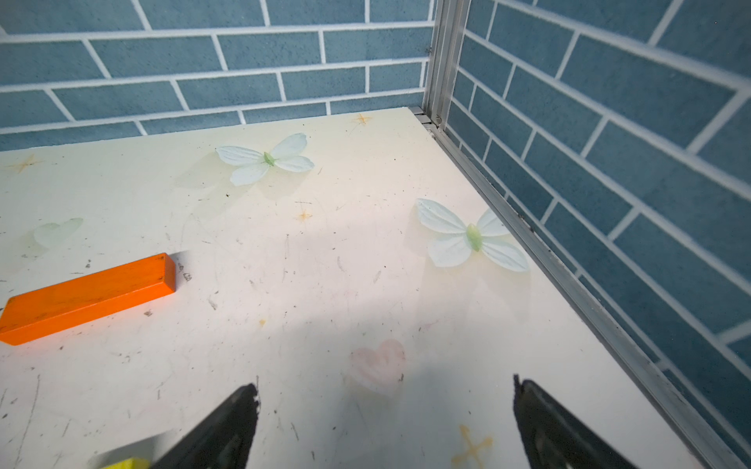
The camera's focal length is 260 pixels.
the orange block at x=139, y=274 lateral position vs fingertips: Left by 17 centimeters.
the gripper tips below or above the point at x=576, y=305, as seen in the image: Below.
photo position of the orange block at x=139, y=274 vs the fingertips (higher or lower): Higher.
